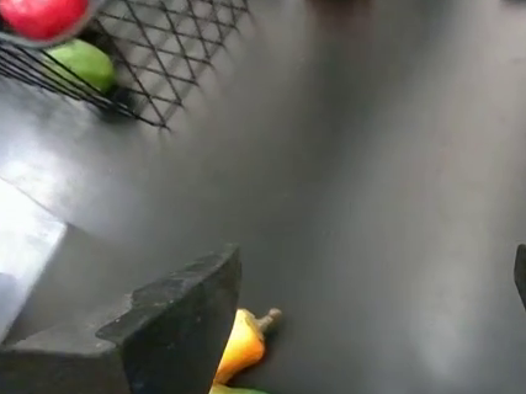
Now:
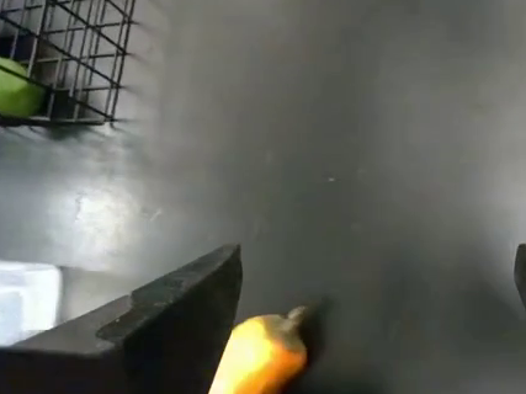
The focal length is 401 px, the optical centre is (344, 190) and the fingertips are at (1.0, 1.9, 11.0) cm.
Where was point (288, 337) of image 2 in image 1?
[258, 331]
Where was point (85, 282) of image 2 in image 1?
[83, 243]
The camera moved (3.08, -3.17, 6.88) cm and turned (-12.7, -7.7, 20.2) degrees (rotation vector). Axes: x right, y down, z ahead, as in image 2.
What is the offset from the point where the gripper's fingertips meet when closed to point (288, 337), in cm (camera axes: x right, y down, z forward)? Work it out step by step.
In image 1: (258, 331)
Lens distortion: small
With the camera's turn undone = (258, 331) rotated by (12.7, 7.7, -20.2) degrees = (351, 248)
Parallax in y = 248 - 337 = -89 px
Pixels from centre = 248 - 190 = 58 px
Depth = (focal length * move down - pixels from centre * move ahead) / parallax = (401 * (-3.17) - 58 * 6.88) / (-89) = (-1271.17 - 399.04) / (-89) = -1670.21 / (-89) = 18.8 cm
Right of the camera = (x - centre x) * depth / focal length = (288 - 344) * 18.8 / 401 = -2.6 cm
Down from the camera = (y - centre y) * depth / focal length = (337 - 190) * 18.8 / 401 = 6.9 cm
From the fingertips = (right, down, depth) - fingertips = (-2.6, 6.9, 18.8) - (1.0, 1.9, 11.0) = (-3.6, 5.0, 7.8) cm
Would closing now pinch that exact spot? no
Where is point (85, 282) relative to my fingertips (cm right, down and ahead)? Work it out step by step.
In image 1: (83, 243)
Lens distortion: small
With the camera's turn undone = (83, 243) rotated by (12.7, 7.7, -20.2) degrees = (174, 225)
Parallax in x = 174 - 85 = 89 px
Pixels from centre = 174 - 344 = -170 px
Depth = (focal length * move right - pixels from centre * move ahead) / parallax = (401 * 3.08 - (-170) * 6.88) / 89 = (1235.08 - (-1169.6)) / 89 = 2404.68 / 89 = 27.0 cm
Right of the camera ~ -17.7 cm
Down from the camera ~ 6.3 cm
From the fingertips = (right, down, depth) - fingertips = (-17.7, 6.3, 27.0) - (1.0, 1.9, 11.0) = (-18.7, 4.4, 16.0) cm
Would closing now pinch that exact spot? no
